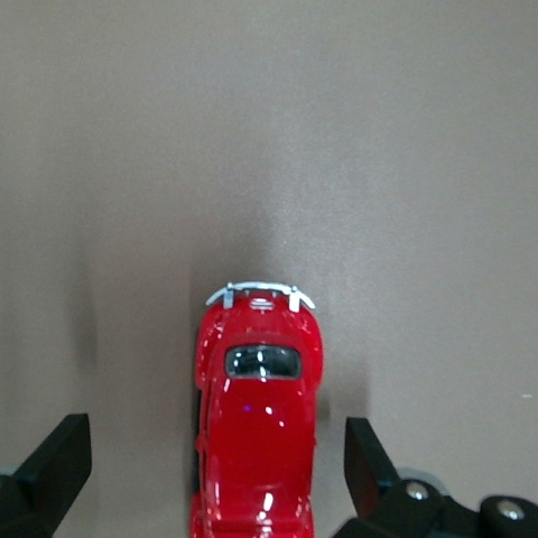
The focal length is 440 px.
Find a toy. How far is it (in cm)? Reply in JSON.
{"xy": [259, 348], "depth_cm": 13.5}
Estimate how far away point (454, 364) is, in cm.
17.1
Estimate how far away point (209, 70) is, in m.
0.163
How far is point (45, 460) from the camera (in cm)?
12.0
